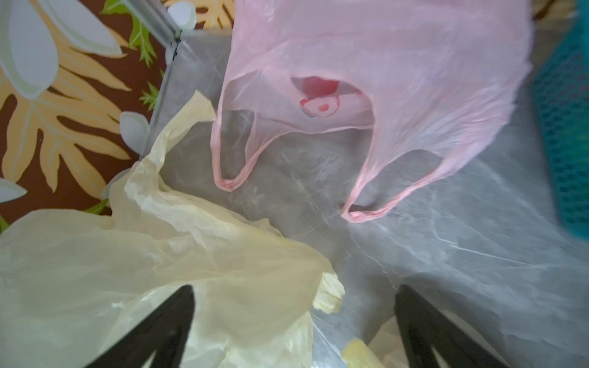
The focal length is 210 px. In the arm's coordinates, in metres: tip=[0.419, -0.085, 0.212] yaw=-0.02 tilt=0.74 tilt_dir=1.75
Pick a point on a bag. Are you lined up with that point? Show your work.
Bag: pixel (414, 70)
Spot straight below the gripper: (318, 259)
Gap right in the picture: about 0.114 m
Gap up in the picture: about 0.189 m
Picture right, in the arm's axes = (cos(yaw), sin(yaw)) = (cos(-0.02), sin(-0.02)) = (1.000, -0.020)
Picture up, in the arm's axes = (-sin(yaw), cos(yaw)) = (0.020, 1.000)
Move = gap right * picture right + gap up * picture up = 0.114 * (1.000, -0.020) + 0.189 * (0.020, 1.000) = (0.118, 0.187) m
Target = tip + move = (0.419, -0.085) + (0.118, 0.187) = (0.537, 0.102) m
Distance to move = sqrt(0.118^2 + 0.187^2) = 0.221 m
Lined up (within 0.02 m)? 0.221 >= 0.02, so no
